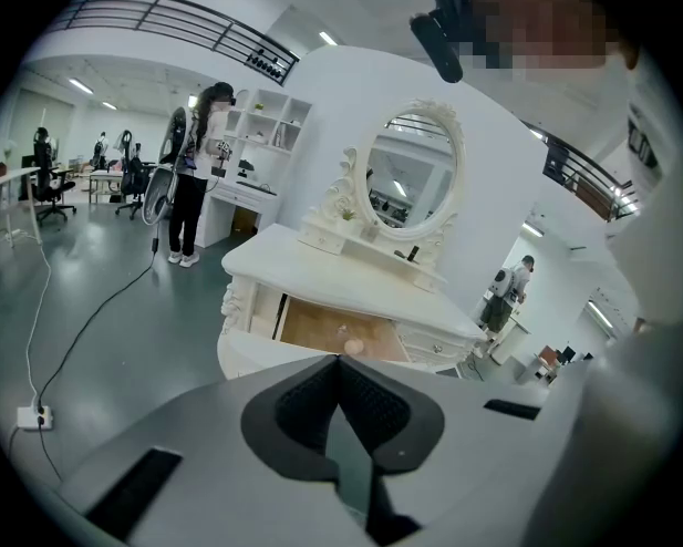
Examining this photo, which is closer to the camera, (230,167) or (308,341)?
(308,341)

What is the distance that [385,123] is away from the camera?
1.798 ft

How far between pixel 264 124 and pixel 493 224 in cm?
241.1

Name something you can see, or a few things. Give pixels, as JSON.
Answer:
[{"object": "railing", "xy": [176, 17]}]

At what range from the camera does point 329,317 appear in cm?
52.2

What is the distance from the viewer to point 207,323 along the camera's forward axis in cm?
93.3

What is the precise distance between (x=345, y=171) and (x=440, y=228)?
543mm

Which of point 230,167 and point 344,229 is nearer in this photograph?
point 344,229

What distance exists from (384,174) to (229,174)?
6.585 feet

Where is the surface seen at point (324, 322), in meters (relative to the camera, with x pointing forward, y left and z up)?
(0.493, 0.050, -0.149)

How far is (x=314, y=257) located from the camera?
1.804 ft

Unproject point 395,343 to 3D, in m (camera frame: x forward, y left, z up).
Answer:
(0.436, -0.151, -0.197)

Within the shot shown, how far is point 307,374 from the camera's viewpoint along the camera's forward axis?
7.4cm

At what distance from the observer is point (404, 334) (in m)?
0.50

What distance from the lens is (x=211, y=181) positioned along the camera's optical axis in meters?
1.28

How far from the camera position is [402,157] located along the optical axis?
65.7 cm

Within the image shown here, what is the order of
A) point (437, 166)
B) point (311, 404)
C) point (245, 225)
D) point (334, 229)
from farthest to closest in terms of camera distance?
point (245, 225) → point (437, 166) → point (334, 229) → point (311, 404)

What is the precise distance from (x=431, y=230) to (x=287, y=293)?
75.2cm
